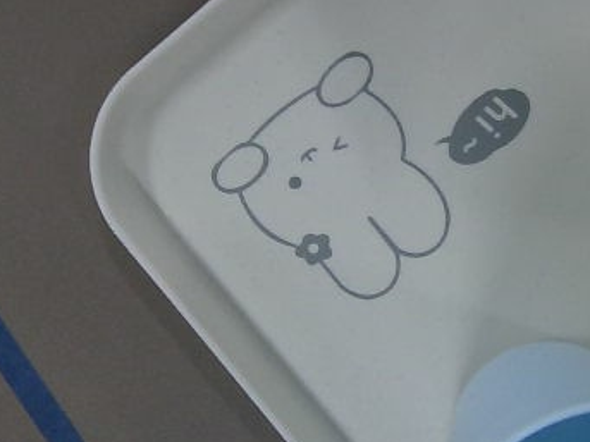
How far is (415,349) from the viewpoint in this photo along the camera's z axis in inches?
9.56

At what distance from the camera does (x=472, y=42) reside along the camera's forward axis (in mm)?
231

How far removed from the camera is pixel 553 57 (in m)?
0.228

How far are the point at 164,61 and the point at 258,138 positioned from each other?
0.118 ft

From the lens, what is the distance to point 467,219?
0.237m

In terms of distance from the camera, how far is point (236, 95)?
0.241 m

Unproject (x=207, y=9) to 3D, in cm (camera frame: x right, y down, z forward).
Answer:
(-2.6, -6.2, 23.1)

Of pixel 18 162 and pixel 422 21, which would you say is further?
pixel 18 162

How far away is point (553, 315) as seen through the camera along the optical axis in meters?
0.237

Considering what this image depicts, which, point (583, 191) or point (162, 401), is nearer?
point (583, 191)

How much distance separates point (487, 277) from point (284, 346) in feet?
0.212

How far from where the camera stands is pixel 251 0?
0.234 metres

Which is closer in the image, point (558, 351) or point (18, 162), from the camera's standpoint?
point (558, 351)

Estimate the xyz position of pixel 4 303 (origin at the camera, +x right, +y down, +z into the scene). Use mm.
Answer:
(-90, 25, 258)

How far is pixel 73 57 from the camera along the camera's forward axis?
0.247m

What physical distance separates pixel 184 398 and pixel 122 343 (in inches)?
1.00

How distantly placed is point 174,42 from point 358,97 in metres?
0.056

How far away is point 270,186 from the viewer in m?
0.242

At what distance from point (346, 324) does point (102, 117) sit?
95mm

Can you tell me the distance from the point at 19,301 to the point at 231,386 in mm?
71

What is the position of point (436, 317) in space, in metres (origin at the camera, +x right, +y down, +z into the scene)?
(0.042, 0.029, 0.241)
